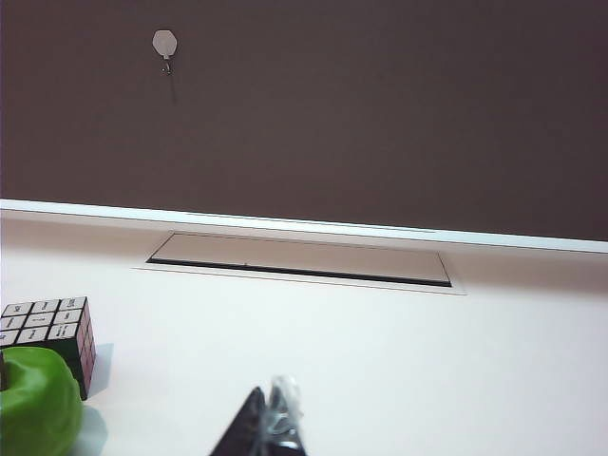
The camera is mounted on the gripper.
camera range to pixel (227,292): 0.477 m
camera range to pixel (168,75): 0.562 m
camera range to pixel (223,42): 0.541 m
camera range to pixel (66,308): 0.337 m
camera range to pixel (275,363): 0.372 m
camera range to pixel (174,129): 0.590 m
